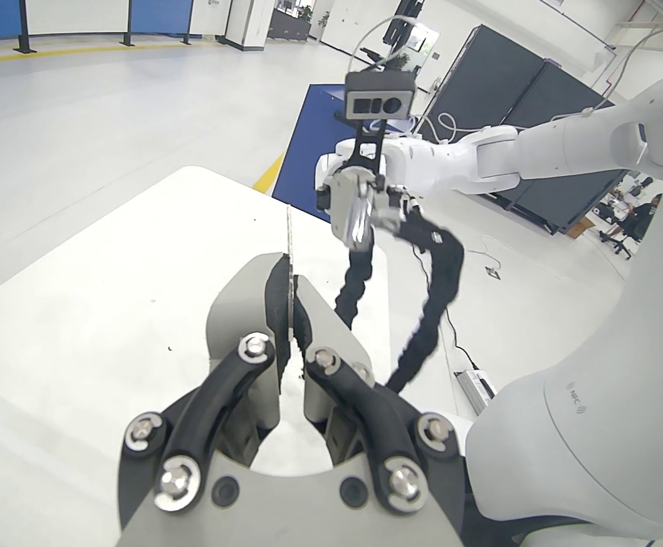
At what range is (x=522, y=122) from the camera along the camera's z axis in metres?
3.480

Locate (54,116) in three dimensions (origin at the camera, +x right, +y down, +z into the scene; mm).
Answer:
(-1823, -1055, 1705)

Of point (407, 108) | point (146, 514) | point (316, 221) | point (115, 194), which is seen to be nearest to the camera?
point (146, 514)

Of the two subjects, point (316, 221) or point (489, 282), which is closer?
point (316, 221)

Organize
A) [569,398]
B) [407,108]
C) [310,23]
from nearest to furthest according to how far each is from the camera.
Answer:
1. [407,108]
2. [569,398]
3. [310,23]

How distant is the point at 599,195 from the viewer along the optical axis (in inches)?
153.60

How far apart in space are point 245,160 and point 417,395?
1.997 metres

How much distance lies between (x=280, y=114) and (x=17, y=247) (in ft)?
9.947

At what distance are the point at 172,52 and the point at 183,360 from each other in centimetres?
500.2

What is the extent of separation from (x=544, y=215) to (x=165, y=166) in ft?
14.768

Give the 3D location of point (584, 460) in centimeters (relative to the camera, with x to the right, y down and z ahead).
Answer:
(27.5, 20.2, 32.8)

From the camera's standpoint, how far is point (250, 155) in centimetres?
238.2

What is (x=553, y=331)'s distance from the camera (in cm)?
227.1

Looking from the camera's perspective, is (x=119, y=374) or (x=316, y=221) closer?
(x=119, y=374)

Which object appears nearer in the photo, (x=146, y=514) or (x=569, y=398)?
(x=146, y=514)

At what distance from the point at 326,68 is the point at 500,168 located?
5960 millimetres

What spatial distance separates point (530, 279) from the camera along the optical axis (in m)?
2.798

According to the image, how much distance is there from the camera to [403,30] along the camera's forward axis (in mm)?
2204

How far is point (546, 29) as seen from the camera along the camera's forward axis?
5594mm

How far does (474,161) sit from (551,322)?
7.904 feet

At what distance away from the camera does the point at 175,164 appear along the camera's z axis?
1870mm

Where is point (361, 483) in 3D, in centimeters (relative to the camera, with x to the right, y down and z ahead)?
(0.6, 4.4, 6.2)

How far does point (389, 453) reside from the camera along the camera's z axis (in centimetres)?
6.5
